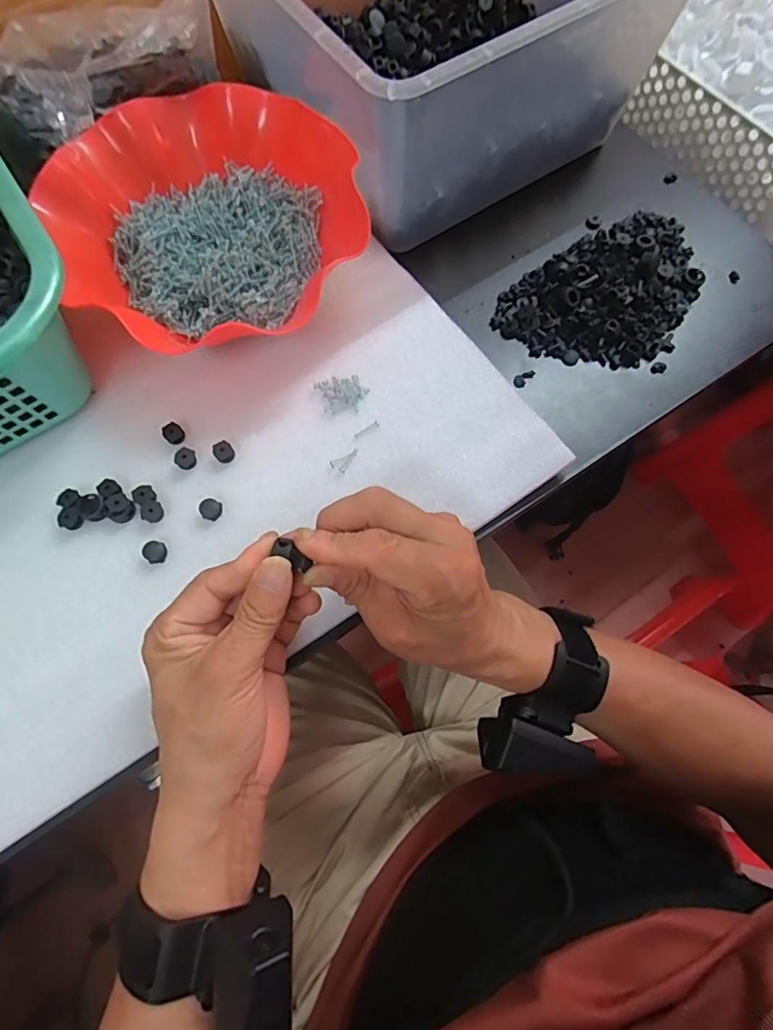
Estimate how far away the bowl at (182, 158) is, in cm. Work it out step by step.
Opposite edges: (38, 217), (371, 220)
Physical span ≈ 24.8 cm
Apparent span = √((371 − 38)² + (220 − 217)²) = 333 px
Focal length ≈ 510 px
Distance = focal length × physical span / apparent span = 510 × 24.8 / 333 = 38.0 cm
